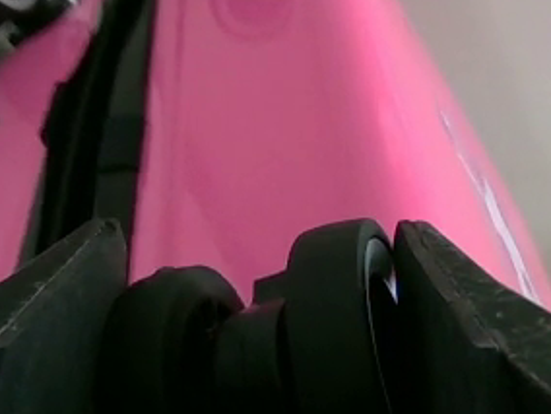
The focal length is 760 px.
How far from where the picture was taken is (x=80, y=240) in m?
0.130

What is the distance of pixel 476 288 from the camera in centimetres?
10.5

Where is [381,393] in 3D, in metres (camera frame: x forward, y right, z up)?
(0.115, 0.016, -0.028)

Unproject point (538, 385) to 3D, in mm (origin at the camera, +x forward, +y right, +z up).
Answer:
(67, 23, -16)

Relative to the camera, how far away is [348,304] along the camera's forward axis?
0.123 metres

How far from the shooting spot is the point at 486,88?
0.735m

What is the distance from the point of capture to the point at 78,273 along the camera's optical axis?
116mm

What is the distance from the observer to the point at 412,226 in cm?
13.8

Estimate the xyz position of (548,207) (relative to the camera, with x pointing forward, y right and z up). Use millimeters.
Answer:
(888, 321, 0)

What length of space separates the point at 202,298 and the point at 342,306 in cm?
2.7

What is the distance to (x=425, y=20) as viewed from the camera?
26.14 inches

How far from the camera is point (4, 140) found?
1.231 feet

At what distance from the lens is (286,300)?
13.0 cm
